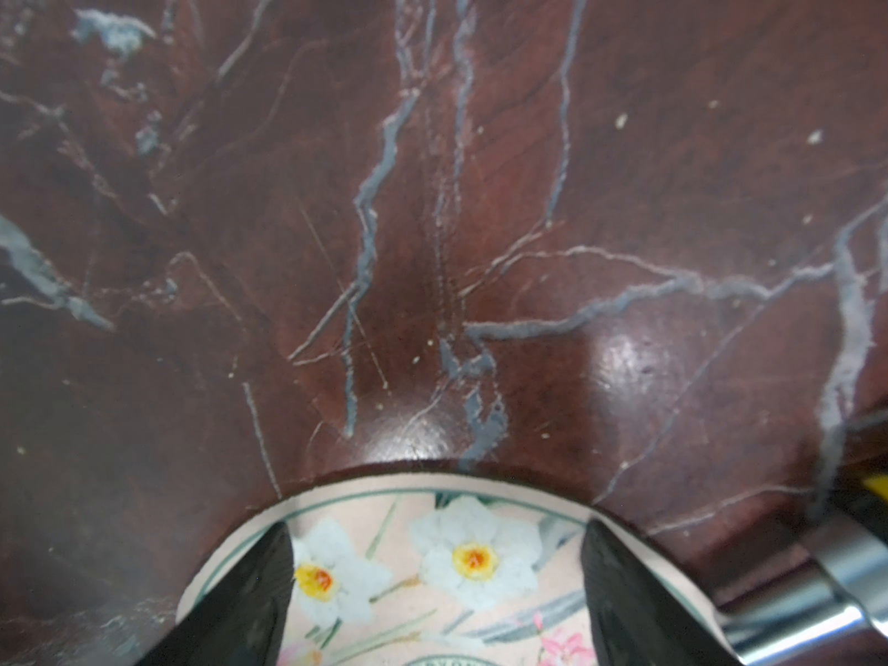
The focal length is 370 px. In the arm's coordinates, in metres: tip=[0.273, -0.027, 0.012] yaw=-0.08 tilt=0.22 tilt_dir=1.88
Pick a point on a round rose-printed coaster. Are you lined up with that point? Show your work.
Round rose-printed coaster: pixel (440, 574)
Where the gripper would land: (436, 530)
Error right in the image ≈ 0.002 m
Error up in the image ≈ -0.014 m
Image right, in the arm's axes = (cos(yaw), sin(yaw)) = (cos(-0.08), sin(-0.08)) = (0.997, -0.080)
Image up, in the arm's axes = (-sin(yaw), cos(yaw)) = (0.080, 0.997)
Move = error right × image right + error up × image up = 0.002 × (0.997, -0.080) + (-0.014) × (0.080, 0.997) = (0.001, -0.014) m
New position = tip + move = (0.273, -0.027) + (0.001, -0.014) = (0.274, -0.041) m
Distance to move = √(0.001² + (-0.014)²) = 0.014 m
Lined up (within 0.02 m)? 0.014 < 0.02, so yes
